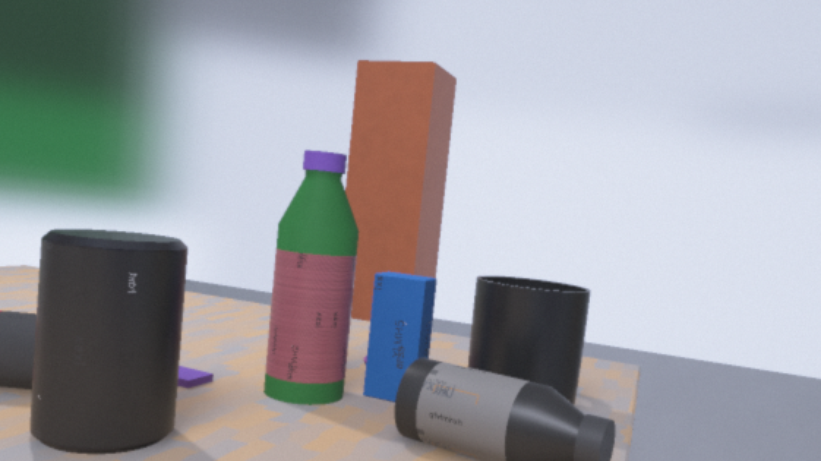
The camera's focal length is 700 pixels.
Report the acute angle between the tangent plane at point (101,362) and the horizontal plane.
90 deg
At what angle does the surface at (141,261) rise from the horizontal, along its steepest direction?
90 deg
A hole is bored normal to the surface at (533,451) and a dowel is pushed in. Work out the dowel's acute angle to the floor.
13 deg
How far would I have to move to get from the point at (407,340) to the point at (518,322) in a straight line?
7.9 cm
